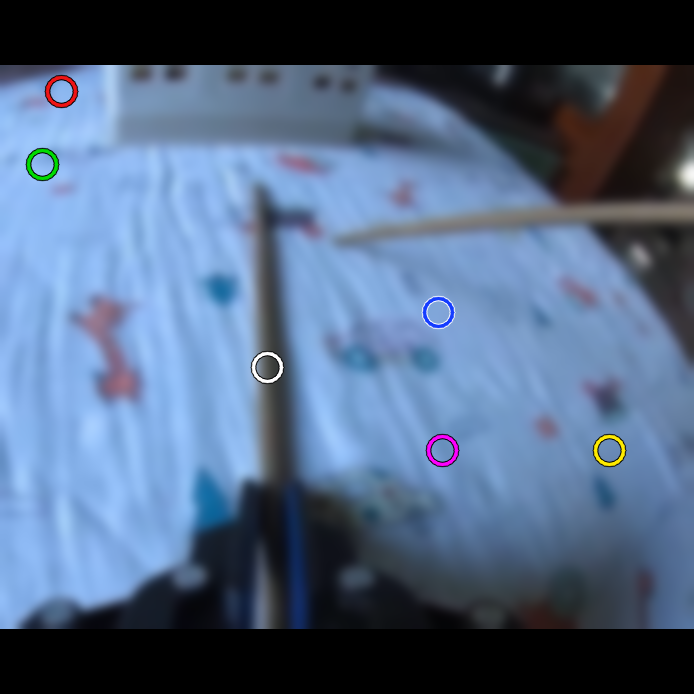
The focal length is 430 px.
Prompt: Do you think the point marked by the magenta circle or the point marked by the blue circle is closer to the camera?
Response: the point marked by the magenta circle

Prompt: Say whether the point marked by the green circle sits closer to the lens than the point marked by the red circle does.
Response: yes

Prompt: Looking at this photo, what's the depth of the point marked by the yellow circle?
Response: about 18.8 centimetres

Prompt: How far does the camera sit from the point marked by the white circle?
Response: about 14.8 centimetres

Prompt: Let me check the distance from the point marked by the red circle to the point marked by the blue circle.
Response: about 39.5 centimetres

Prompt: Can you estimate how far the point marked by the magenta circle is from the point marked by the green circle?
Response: about 27.7 centimetres

